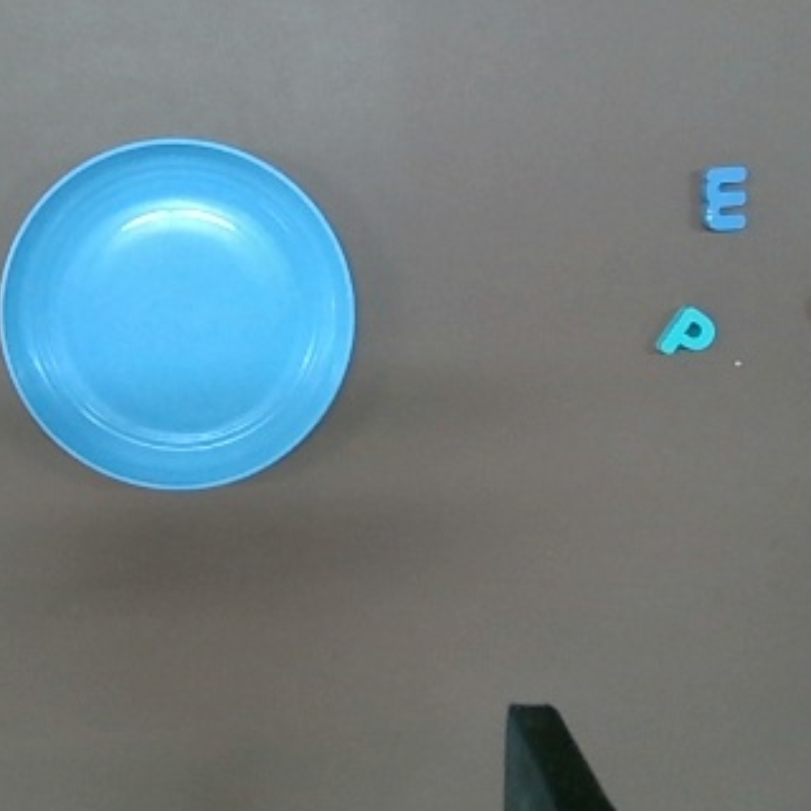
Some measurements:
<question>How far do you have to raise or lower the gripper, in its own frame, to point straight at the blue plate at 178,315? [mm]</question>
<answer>50 up</answer>
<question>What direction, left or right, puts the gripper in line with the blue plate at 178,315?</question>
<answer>left</answer>
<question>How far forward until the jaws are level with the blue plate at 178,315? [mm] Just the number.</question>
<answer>409</answer>
